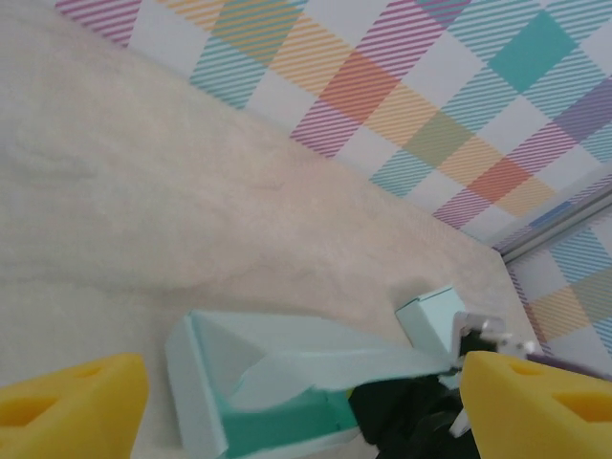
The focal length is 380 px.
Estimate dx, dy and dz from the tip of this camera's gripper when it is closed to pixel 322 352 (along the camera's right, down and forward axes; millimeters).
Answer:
(12, 35, 122)

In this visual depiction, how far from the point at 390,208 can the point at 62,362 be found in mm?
539

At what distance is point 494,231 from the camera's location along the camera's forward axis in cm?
83.0

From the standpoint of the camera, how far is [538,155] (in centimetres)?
67.1

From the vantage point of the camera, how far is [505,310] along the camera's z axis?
699mm

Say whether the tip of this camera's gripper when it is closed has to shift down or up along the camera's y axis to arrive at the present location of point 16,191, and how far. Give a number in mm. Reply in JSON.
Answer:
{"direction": "up", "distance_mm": 68}

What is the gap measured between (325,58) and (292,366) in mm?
456

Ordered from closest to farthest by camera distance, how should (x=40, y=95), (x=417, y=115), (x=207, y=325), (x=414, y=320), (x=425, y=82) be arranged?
(x=207, y=325) < (x=40, y=95) < (x=414, y=320) < (x=425, y=82) < (x=417, y=115)

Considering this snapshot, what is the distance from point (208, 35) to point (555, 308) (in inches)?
32.28

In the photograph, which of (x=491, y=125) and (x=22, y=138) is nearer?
(x=22, y=138)

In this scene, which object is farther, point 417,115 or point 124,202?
point 417,115

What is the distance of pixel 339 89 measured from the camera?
56.0 centimetres

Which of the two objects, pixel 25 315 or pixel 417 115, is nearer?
pixel 25 315

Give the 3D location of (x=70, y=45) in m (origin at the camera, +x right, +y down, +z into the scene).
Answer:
(-0.276, -0.222, 0.445)

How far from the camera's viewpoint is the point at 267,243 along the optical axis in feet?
1.460

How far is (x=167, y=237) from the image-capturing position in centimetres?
37.1

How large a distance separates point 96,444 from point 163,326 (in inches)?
10.27

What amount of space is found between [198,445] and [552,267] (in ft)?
2.733

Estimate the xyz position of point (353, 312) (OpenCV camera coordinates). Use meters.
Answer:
(0.065, 0.100, 0.461)

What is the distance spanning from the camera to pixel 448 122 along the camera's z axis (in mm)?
612

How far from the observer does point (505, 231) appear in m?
0.832

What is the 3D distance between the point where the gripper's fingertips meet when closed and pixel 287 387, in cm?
11.8

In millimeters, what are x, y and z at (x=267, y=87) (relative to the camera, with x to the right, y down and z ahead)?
(-49, -212, 555)

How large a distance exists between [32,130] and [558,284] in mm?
925

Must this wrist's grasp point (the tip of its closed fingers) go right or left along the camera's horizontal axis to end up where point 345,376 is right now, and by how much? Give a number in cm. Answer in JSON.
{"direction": "right", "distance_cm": 2.3}

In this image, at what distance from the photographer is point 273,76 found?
0.541 metres

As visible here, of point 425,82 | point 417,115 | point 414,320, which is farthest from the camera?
point 417,115
